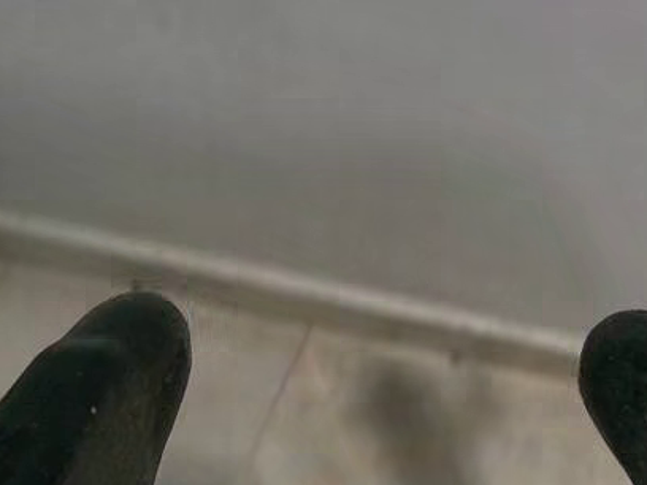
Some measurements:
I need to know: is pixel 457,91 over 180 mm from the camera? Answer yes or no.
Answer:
yes
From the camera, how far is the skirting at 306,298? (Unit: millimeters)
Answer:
710
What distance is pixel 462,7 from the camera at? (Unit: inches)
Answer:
14.4
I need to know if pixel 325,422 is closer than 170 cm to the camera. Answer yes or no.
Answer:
yes
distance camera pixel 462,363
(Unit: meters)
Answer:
0.752
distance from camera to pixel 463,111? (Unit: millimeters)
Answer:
433
